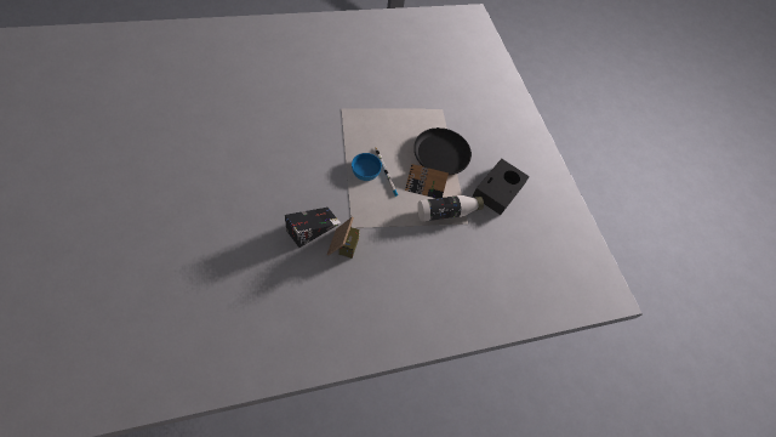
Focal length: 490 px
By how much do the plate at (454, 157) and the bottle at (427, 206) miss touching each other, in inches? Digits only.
2.7

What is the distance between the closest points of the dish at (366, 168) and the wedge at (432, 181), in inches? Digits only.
2.6

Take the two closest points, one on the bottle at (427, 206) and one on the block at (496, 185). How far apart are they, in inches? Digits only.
0.5

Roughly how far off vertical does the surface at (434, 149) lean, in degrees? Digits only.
90

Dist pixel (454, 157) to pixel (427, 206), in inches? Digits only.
7.9

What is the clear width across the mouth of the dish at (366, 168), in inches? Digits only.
2.7

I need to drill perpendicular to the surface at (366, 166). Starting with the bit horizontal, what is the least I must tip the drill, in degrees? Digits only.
89

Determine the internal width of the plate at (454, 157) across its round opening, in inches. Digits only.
5.5

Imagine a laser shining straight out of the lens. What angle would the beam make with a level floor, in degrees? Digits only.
58

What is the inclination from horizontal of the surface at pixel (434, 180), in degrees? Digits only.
32

